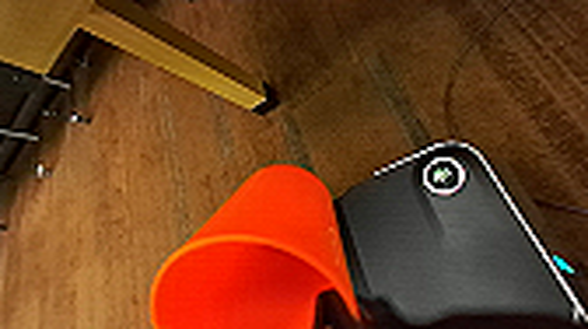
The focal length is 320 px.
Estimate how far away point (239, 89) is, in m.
0.941
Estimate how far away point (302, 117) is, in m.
1.007
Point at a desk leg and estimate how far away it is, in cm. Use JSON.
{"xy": [120, 22], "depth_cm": 62.9}
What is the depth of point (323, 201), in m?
0.178
